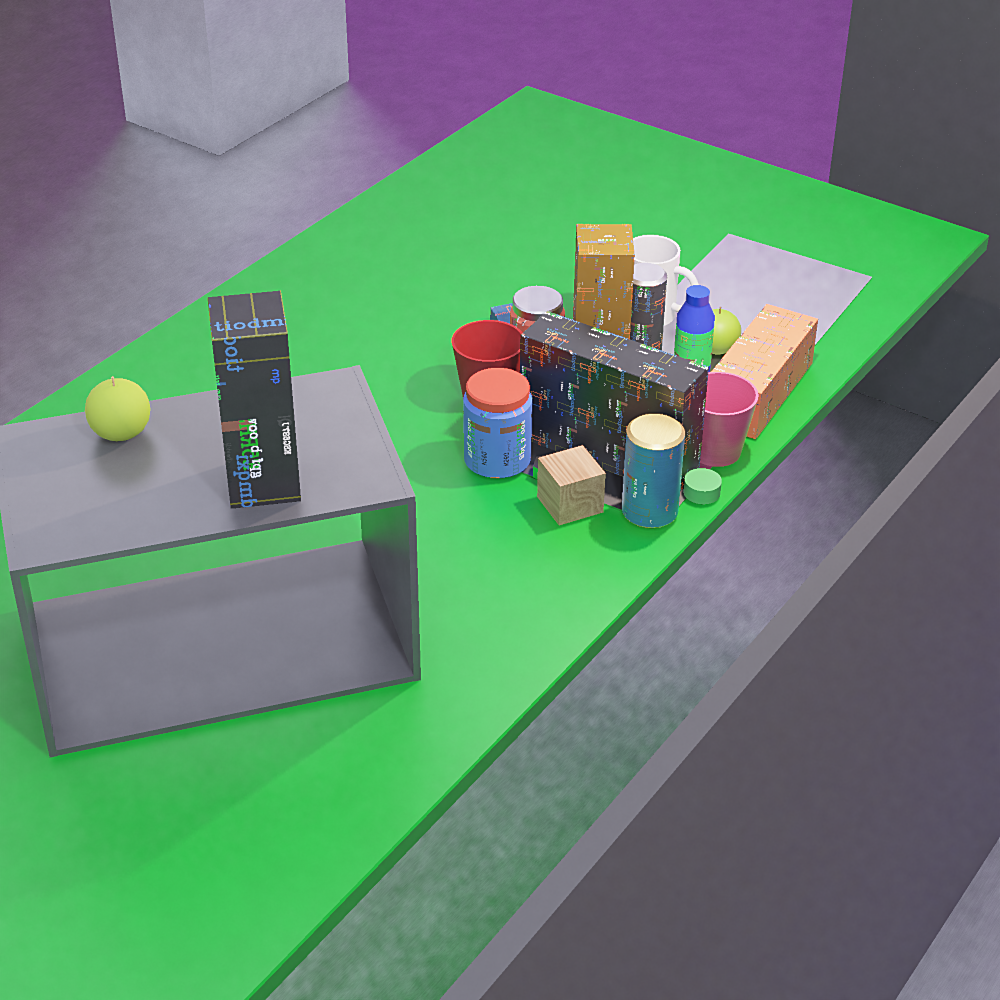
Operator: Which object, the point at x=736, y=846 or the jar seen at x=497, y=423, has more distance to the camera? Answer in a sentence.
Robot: The farther one is the jar seen at x=497, y=423.
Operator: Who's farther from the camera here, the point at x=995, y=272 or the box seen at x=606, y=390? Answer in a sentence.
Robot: I'd go with the point at x=995, y=272.
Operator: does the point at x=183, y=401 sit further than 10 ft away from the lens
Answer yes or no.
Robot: no
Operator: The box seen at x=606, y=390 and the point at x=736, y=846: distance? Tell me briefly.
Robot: Around 2.5 ft.
